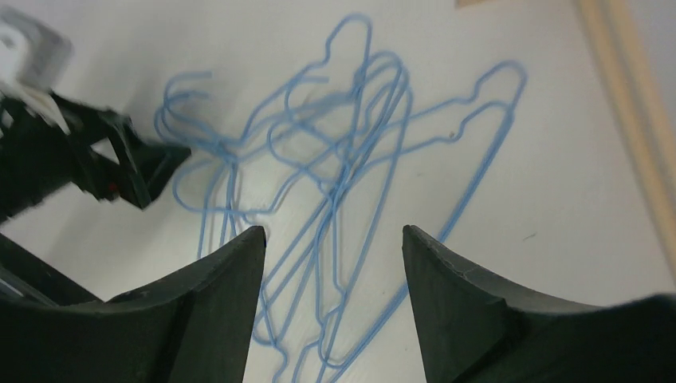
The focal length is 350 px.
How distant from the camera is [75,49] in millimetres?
421

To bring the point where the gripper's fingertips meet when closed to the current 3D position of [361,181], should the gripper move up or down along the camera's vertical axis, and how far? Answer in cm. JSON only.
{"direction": "up", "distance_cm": 3.0}

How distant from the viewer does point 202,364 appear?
0.08 meters

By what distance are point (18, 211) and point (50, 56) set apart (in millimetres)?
120

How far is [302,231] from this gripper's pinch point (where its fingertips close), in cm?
24.2

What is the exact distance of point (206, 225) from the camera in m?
0.39

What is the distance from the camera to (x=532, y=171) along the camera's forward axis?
386 millimetres

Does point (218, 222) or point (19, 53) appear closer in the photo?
point (19, 53)

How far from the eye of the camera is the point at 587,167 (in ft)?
1.26

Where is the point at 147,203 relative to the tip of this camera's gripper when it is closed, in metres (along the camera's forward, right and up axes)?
(0.175, -0.177, 0.006)

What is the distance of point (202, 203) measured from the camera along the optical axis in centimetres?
39.5

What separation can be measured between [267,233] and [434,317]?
1.005ft

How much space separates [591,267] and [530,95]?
7.99 inches

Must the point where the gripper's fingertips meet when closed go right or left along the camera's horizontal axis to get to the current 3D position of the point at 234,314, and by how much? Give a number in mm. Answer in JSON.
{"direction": "left", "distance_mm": 29}

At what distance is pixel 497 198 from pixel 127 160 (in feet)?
1.22

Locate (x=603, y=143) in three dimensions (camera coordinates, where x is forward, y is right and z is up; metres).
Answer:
(0.387, 0.303, 0.056)

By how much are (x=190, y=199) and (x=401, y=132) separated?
254mm

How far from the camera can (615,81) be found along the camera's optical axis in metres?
0.38

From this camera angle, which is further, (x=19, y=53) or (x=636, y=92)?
(x=636, y=92)

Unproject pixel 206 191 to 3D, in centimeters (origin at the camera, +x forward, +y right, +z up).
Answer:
(39.6, -15.0, 0.1)

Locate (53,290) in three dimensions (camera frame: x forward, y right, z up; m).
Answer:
(0.393, -0.326, -0.112)

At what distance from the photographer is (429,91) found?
401 mm

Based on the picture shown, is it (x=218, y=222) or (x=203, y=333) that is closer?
(x=203, y=333)

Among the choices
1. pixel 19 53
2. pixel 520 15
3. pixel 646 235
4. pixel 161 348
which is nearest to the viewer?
pixel 161 348

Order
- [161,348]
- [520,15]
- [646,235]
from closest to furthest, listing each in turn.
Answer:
[161,348] → [646,235] → [520,15]

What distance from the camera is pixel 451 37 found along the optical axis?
1.335 ft

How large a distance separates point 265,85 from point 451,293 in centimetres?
37.2
